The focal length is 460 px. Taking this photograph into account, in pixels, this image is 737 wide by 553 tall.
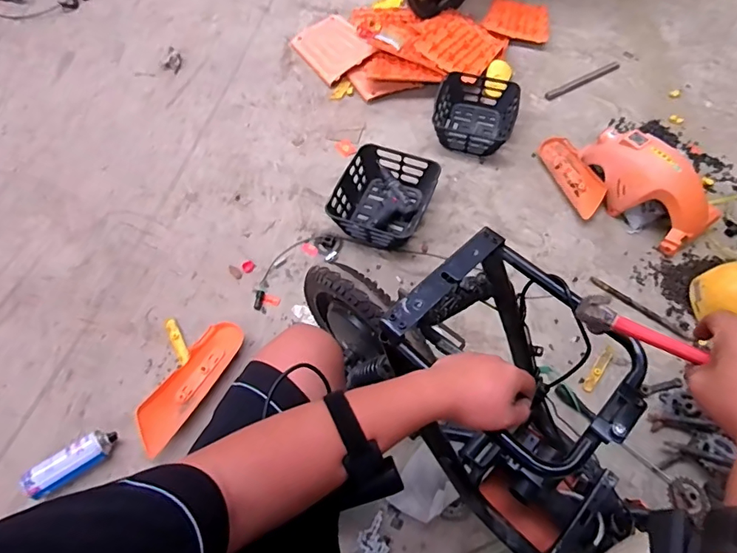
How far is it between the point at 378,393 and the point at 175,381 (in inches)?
35.08

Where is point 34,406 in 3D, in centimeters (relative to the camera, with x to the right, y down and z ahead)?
(-82.5, 32.3, 118.5)

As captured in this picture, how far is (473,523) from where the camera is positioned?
1.015m

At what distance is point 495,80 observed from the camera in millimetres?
1860

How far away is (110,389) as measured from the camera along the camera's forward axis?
3.979 feet

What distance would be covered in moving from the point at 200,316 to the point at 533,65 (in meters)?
1.772

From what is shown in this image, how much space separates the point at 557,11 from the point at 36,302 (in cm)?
254.3

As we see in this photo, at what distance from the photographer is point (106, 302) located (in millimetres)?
1355

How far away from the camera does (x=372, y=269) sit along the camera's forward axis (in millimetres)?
1410

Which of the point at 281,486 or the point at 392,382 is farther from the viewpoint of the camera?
the point at 392,382

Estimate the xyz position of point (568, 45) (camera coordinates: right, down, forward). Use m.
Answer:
(0.940, -1.085, 2.128)

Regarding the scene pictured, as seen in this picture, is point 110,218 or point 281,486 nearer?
point 281,486

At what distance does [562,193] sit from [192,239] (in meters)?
1.253

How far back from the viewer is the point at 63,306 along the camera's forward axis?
1.341 meters

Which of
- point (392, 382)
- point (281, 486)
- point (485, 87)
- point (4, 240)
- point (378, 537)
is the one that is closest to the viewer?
point (281, 486)

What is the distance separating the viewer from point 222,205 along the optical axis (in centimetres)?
156.3

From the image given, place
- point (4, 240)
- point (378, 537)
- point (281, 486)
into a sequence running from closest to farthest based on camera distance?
point (281, 486)
point (378, 537)
point (4, 240)

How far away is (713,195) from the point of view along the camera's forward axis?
1629 millimetres

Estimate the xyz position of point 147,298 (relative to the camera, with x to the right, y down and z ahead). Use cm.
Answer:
(-63.4, 6.3, 136.2)

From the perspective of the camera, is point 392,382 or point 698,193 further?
point 698,193

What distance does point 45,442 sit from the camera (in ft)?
3.725

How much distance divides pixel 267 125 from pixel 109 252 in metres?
0.736

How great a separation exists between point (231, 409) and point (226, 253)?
0.890 meters
